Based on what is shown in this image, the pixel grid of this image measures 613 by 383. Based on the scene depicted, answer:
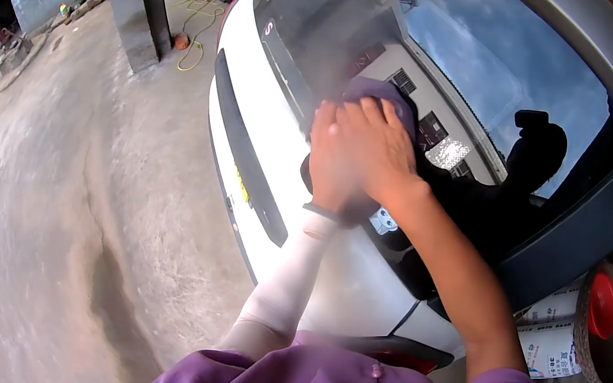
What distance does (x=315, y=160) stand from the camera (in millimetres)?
392

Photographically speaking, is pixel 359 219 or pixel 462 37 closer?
pixel 359 219

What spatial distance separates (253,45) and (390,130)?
0.458 meters

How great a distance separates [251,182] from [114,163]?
1.623 m

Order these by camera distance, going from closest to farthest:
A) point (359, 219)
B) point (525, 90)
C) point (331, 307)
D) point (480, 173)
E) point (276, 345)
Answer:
point (276, 345) < point (359, 219) < point (331, 307) < point (525, 90) < point (480, 173)

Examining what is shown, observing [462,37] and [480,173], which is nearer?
[462,37]

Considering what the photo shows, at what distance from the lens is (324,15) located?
29.04 inches

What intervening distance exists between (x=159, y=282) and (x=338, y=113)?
1.436 metres

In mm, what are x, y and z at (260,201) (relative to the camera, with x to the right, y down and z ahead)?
(-94, 18, 546)

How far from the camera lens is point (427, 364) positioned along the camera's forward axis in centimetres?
41.0

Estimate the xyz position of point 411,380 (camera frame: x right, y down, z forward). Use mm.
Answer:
(112, 211, 233)

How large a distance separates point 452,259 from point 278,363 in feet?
0.694

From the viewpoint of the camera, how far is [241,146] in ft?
1.890

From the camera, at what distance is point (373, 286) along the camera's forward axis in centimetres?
43.7

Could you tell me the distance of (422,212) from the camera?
28.4 cm

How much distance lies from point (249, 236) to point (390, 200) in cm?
68.7

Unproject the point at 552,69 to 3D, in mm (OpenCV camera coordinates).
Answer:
(942, -526, 666)

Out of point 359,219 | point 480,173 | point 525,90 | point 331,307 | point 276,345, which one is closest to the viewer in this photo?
point 276,345

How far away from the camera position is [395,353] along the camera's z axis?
416mm

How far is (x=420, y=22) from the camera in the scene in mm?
845

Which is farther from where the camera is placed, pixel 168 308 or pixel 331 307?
pixel 168 308

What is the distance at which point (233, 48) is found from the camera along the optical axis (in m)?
0.644

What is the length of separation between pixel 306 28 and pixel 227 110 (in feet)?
1.200
